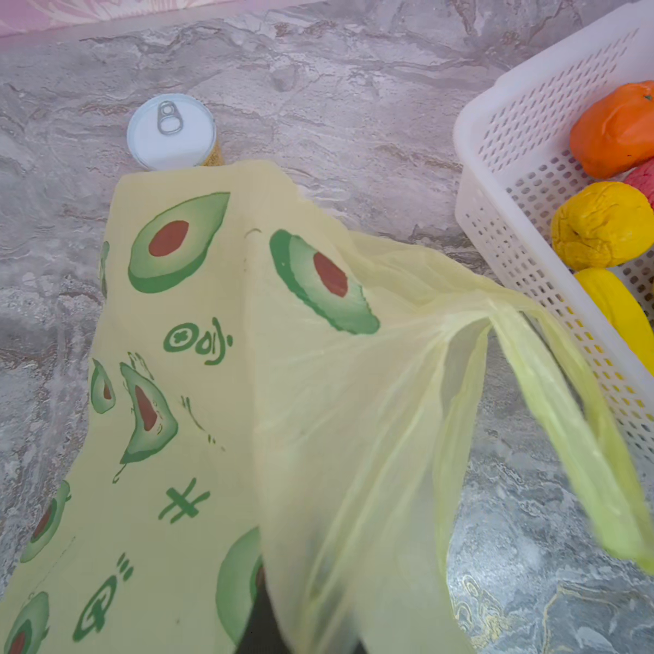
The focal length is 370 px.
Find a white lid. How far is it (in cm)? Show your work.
Pixel: (172, 134)
Endpoints: (127, 137), (214, 125)
Span in the image = √((214 - 127)² + (137 - 125)²) = 88 px
True span ≈ 7.5 cm
Depth = focal length × true span / span in the image = 370 × 7.5 / 88 = 31.5 cm
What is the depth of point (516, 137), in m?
0.342
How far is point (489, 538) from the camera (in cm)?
30.3
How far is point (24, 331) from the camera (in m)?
0.333
